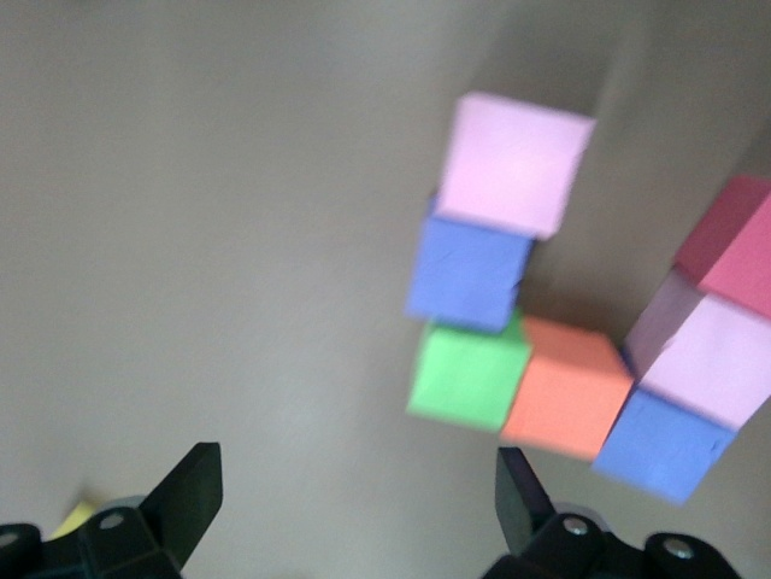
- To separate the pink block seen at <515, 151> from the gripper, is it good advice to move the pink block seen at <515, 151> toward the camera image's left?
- no
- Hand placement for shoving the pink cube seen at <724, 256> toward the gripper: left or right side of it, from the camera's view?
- right
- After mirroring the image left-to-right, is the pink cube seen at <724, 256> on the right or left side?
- left
